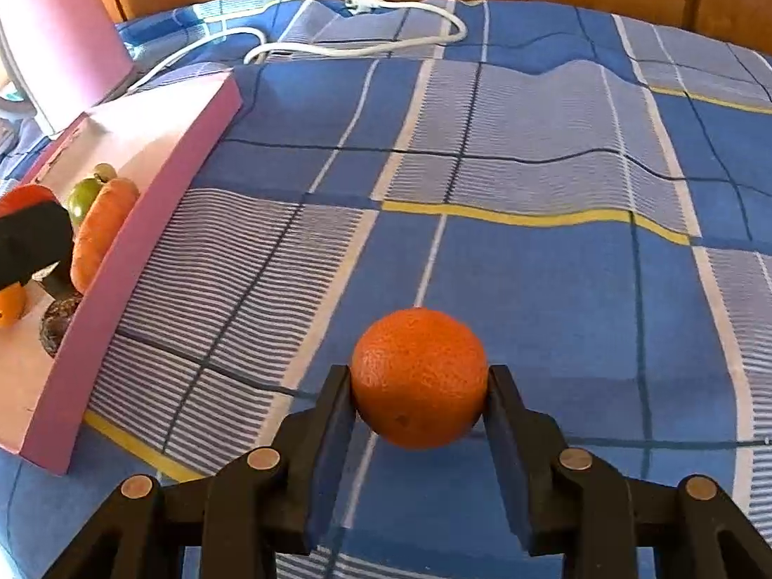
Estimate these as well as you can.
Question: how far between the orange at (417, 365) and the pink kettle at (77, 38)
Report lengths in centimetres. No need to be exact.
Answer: 50

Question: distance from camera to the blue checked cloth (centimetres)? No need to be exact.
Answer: 18

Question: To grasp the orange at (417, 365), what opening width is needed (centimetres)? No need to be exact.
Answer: 4

